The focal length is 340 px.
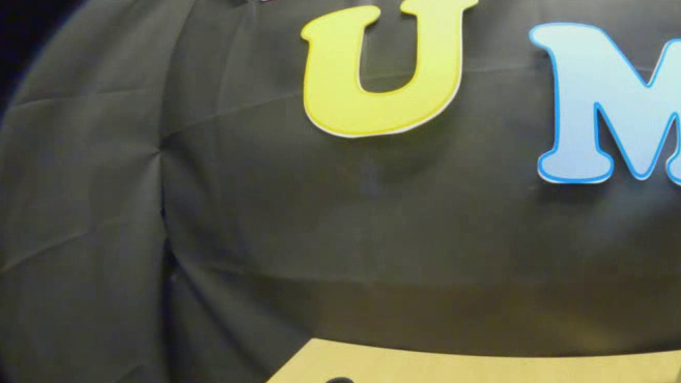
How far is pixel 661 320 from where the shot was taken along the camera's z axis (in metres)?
0.318

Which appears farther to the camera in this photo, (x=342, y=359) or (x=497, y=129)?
(x=342, y=359)

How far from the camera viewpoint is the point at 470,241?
50.3 cm

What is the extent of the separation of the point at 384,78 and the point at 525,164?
30.3cm

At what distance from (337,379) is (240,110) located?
675mm

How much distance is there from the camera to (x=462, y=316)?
512mm

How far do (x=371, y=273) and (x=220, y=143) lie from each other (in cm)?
51.4

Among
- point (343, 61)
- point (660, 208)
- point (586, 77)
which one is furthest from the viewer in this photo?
point (343, 61)

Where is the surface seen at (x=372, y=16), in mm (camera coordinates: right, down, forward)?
(23, -401, 587)

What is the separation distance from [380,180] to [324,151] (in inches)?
5.21

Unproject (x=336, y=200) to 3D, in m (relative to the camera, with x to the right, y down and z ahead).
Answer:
(-0.008, 0.018, 0.623)

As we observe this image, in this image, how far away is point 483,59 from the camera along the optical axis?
1.607 feet

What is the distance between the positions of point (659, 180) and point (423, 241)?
41.9 centimetres

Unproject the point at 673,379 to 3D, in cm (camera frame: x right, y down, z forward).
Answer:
(53.1, 35.2, 24.9)

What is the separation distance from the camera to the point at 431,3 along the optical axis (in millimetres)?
529

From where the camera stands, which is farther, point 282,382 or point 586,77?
point 282,382

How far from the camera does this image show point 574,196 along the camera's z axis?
0.416 metres

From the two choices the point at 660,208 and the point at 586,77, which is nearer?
the point at 660,208

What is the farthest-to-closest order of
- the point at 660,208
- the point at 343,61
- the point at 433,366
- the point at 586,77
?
the point at 343,61, the point at 433,366, the point at 586,77, the point at 660,208

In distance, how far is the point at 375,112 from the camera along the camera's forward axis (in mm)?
572

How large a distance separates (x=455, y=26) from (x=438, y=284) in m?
0.528

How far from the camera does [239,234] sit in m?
0.760

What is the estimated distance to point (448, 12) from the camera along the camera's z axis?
1.684ft
